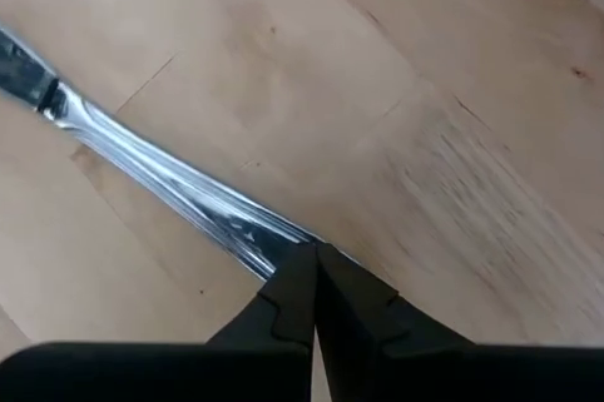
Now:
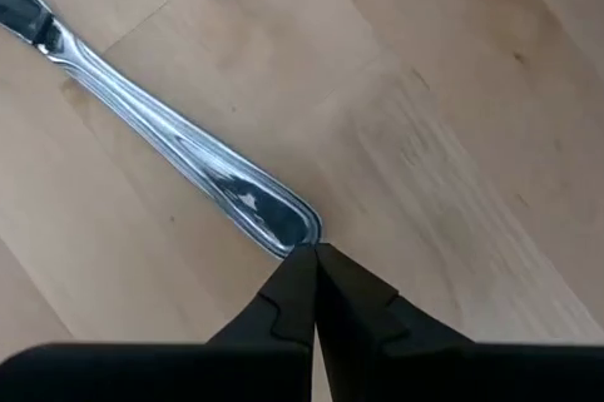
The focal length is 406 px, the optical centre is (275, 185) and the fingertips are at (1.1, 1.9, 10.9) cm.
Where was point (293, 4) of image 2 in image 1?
[314, 39]
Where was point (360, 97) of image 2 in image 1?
[397, 134]
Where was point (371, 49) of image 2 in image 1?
[405, 82]
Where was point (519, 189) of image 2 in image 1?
[597, 224]
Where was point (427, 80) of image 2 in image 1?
[472, 108]
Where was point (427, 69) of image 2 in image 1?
[472, 95]
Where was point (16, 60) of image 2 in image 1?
[24, 132]
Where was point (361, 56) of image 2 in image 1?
[395, 91]
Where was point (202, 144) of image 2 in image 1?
[215, 194]
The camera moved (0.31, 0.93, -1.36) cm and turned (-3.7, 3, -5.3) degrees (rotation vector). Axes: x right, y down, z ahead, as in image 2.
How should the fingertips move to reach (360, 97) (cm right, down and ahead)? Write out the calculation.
Match in image 1: (397, 134)
Lens distortion: small
With the camera's turn undone = (397, 134) rotated by (3.7, -3, 5.3) degrees = (381, 119)
Shift in y = 119 - 97 = 22 px
Pixels from centre = 119 - 185 = -66 px
Depth = (focal length * move down - pixels from centre * move ahead) / shift = (406 * 0.93 - (-66) * (-1.36)) / 22 = (377.58 - 89.76) / 22 = 287.82 / 22 = 13.1 cm
Right of the camera = (x - centre x) * depth / focal length = (360 - 275) * 13.1 / 406 = 2.7 cm
Down from the camera = (y - centre y) * depth / focal length = (97 - 185) * 13.1 / 406 = -2.8 cm
Offset = (right, down, depth) - fingertips = (2.7, -2.8, 13.1) - (1.1, 1.9, 10.9) = (1.6, -4.7, 2.2) cm
Between the fingers? no
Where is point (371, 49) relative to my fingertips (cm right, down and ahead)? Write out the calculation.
Match in image 1: (405, 82)
Lens distortion: small
With the camera's turn undone = (405, 82) rotated by (3.7, -3, 5.3) degrees = (394, 67)
Shift in x = 394 - 371 = 23 px
Pixels from centre = 394 - 275 = 119 px
Depth = (focal length * move right - pixels from centre * move ahead) / shift = (406 * 0.31 - 119 * (-1.36)) / 23 = (125.86 - (-161.84)) / 23 = 287.7 / 23 = 12.5 cm
Right of the camera = (x - centre x) * depth / focal length = (371 - 275) * 12.5 / 406 = 3.0 cm
Down from the camera = (y - centre y) * depth / focal length = (49 - 185) * 12.5 / 406 = -4.2 cm
Offset = (right, down, depth) - fingertips = (3.0, -4.2, 12.5) - (1.1, 1.9, 10.9) = (1.9, -6.1, 1.6) cm
Between the fingers? no
